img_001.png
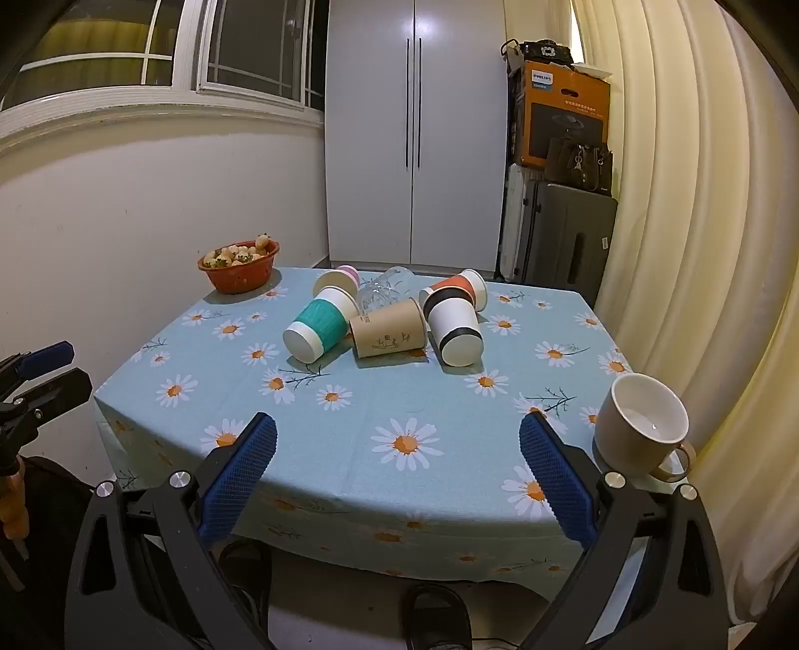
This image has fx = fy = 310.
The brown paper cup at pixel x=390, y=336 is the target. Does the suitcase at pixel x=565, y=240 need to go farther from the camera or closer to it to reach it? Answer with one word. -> closer
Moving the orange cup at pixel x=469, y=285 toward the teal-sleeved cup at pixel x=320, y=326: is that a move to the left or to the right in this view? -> left
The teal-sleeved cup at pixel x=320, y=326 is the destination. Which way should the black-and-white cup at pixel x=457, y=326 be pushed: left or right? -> left
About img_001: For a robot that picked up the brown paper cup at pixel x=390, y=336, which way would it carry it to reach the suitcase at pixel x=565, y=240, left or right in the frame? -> right
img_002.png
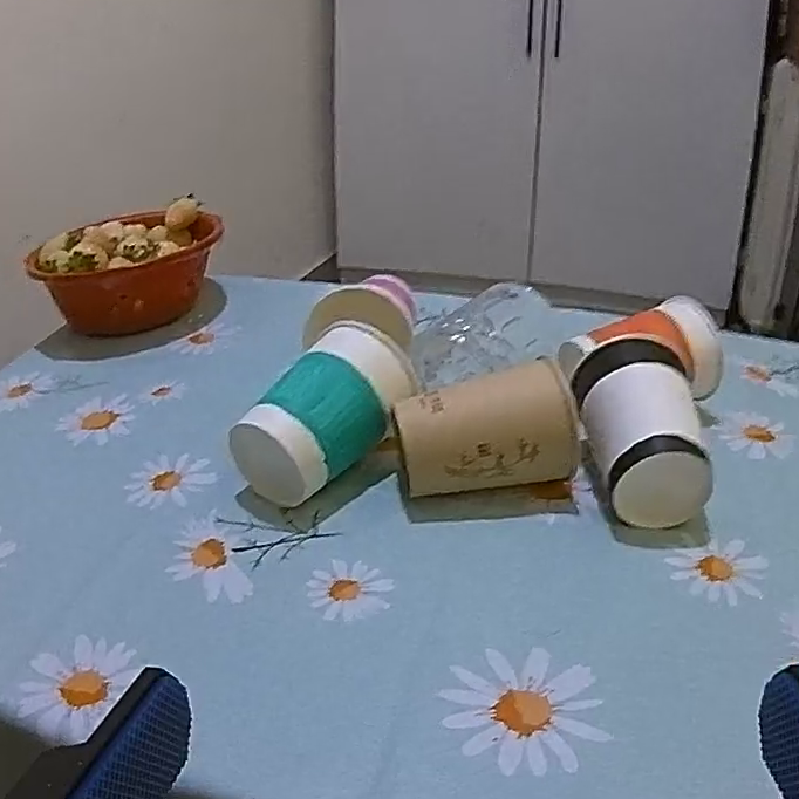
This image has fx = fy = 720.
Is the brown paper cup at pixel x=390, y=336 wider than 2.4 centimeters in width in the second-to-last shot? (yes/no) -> Yes
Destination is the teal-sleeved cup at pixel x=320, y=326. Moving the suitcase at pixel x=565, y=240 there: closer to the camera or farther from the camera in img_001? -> closer
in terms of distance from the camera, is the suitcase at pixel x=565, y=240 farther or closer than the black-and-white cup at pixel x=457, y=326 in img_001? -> farther
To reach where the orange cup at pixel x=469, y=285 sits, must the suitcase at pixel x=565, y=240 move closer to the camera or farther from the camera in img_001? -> closer
